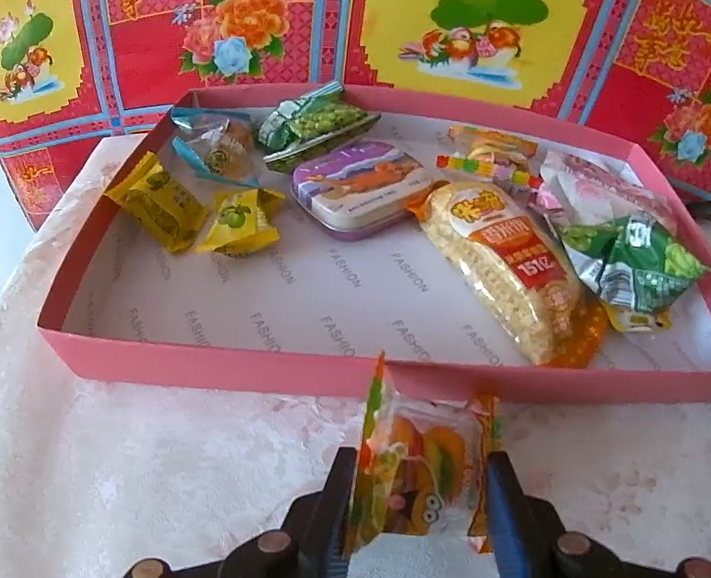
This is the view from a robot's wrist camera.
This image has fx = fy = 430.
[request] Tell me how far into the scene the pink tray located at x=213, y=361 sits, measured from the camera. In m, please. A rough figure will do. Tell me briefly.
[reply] About 0.12 meters.
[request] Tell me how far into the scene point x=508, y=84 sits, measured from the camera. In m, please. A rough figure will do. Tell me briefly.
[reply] Roughly 0.22 meters from the viewpoint.
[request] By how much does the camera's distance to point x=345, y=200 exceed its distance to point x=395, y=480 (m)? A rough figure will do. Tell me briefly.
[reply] It's 0.09 meters deeper.
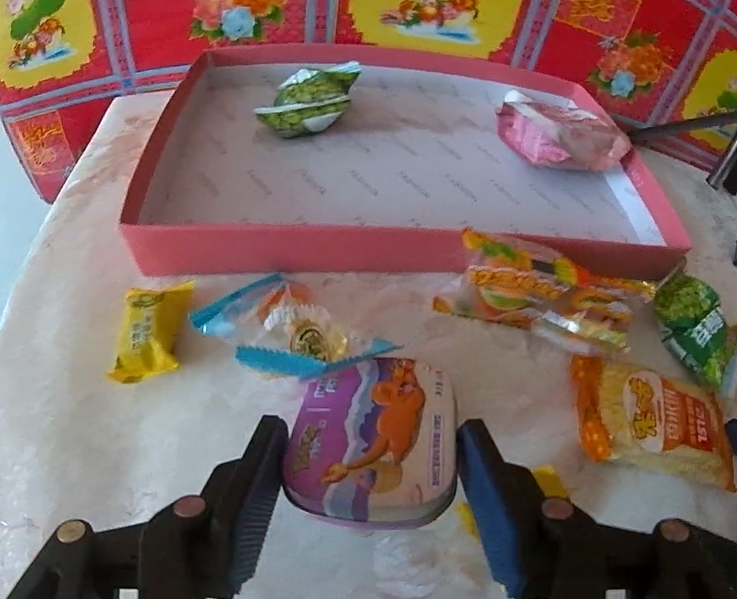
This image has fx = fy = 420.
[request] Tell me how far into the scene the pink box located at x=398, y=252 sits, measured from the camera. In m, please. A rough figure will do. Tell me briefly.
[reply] About 0.17 meters.
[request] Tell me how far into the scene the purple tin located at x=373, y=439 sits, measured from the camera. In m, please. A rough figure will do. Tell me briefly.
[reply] Roughly 0.11 meters from the viewpoint.
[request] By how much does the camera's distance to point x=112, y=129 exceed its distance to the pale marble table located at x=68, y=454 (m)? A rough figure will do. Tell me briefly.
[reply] It's 0.11 meters deeper.
